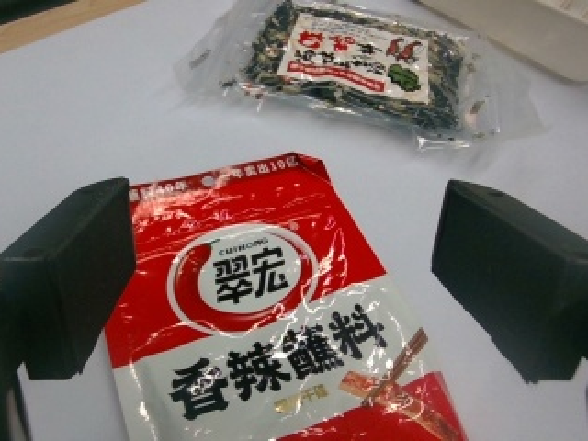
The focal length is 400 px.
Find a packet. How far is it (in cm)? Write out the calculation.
Pixel: (372, 67)
Opposite edges: (210, 32), (497, 102)
Apparent size = √((497 - 210)² + (102 - 32)²) = 295 px
Actual size ≈ 24.7 cm
Depth = focal length · actual size / apparent size = 400 · 24.7 / 295 = 33.5 cm
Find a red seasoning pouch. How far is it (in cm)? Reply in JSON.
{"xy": [269, 348], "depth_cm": 20.1}
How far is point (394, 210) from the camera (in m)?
0.26
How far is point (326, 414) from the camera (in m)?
0.18
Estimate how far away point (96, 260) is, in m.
0.08
